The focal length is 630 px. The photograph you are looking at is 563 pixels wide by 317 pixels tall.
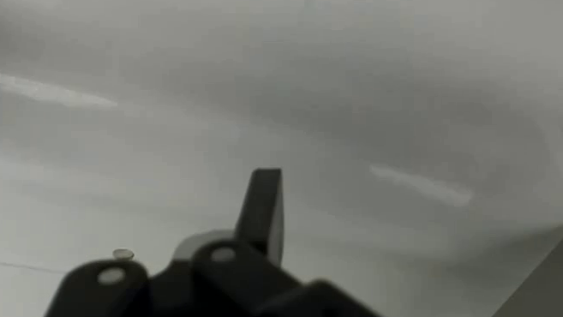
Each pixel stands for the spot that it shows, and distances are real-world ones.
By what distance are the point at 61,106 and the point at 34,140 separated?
0.105 ft

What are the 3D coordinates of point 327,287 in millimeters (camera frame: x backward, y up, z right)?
(-97, -19, 7)

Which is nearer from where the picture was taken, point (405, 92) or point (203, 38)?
point (203, 38)

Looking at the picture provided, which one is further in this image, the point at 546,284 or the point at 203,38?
the point at 546,284

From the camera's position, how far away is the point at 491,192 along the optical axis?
419 mm

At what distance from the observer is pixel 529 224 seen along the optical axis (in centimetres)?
44.8

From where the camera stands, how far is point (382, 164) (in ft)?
1.29

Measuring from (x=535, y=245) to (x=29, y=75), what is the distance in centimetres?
36.4

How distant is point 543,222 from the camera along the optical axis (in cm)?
44.7

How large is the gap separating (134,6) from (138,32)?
1.5 centimetres

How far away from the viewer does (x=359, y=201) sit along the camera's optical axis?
0.42 m

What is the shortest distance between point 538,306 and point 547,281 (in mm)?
21

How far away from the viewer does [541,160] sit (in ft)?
1.30

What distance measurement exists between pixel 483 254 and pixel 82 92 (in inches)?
12.19

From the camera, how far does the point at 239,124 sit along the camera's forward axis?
1.187ft

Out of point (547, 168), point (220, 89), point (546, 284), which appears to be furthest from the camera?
point (546, 284)

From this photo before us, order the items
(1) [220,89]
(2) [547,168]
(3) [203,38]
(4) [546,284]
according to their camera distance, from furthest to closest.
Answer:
1. (4) [546,284]
2. (2) [547,168]
3. (1) [220,89]
4. (3) [203,38]

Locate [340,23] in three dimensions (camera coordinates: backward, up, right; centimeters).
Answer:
(-31.3, 6.8, 3.0)

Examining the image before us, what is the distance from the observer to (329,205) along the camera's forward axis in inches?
16.53

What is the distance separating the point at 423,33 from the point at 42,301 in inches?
13.41

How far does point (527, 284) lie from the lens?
49.7cm

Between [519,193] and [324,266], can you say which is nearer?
[519,193]

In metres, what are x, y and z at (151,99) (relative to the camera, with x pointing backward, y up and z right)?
(-0.345, 0.032, -0.070)
